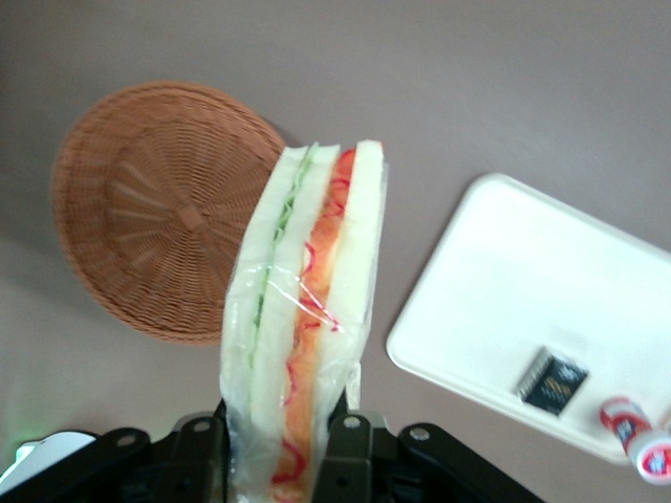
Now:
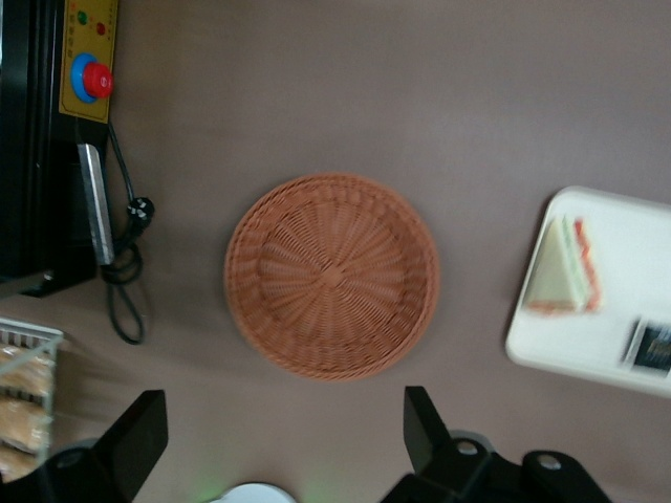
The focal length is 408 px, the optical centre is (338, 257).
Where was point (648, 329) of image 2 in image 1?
[551, 364]
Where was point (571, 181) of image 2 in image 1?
[506, 166]
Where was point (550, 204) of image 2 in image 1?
[469, 190]
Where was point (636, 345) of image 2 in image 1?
[535, 379]
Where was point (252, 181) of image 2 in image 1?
[113, 79]
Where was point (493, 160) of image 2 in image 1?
[413, 118]
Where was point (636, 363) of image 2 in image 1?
[528, 400]
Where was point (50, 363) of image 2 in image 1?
out of view
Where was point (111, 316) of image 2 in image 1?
out of view
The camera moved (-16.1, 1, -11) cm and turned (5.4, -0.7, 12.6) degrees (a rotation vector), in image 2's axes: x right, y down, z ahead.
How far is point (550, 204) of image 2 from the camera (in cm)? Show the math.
Match in image 1: (469, 190)
Lens distortion: small
Corrected for the turn = (469, 190) rotated by (-5.4, 0.7, -12.6) degrees = (459, 201)
Shift in x = 459 − 550 = -91 px
Pixels from centre = 459 − 338 = 121 px
Depth = (focal length × move right − pixels from centre × move ahead) ÷ shift = (408 × (-16.1) − 121 × (-11)) ÷ (-91) = (-6568.8 − (-1331)) ÷ (-91) = -5237.8 ÷ (-91) = 57.6 cm
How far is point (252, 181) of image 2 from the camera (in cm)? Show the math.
Match in image 1: (113, 79)
Lens distortion: small
Corrected for the turn = (113, 79) rotated by (-5.4, 0.7, -12.6) degrees = (98, 174)
Shift in x = 98 − 252 = -154 px
Pixels from centre = 98 − 338 = -240 px
Depth = (focal length × move right − pixels from centre × move ahead) ÷ shift = (408 × (-16.1) − (-240) × (-11)) ÷ (-154) = (-6568.8 − 2640) ÷ (-154) = -9208.8 ÷ (-154) = 59.8 cm
